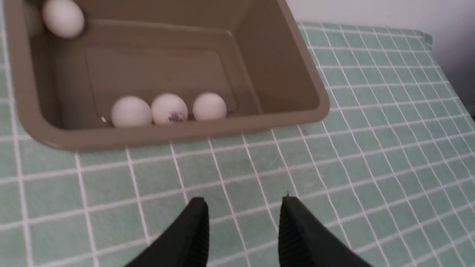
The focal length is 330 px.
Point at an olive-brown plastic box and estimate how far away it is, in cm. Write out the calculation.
Pixel: (237, 127)
Edge pixels: (13, 75), (318, 75)
Size in pixels = 318 - 13 = 305 px
Real size ~ 29.5 cm
Distance = focal length * real size / size in pixels = 330 * 29.5 / 305 = 31.9 cm
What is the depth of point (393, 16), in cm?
70.8
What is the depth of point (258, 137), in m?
0.44
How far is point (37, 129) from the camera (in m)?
0.23
